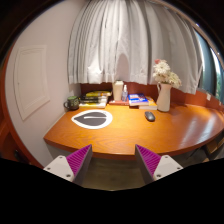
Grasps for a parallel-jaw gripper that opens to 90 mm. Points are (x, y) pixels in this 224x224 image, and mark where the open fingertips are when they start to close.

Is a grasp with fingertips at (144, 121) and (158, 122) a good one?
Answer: No

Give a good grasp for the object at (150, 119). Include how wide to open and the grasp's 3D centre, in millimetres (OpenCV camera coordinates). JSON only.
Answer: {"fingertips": [[143, 118], [156, 119]], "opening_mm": 88, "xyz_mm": [239, 45, 510]}

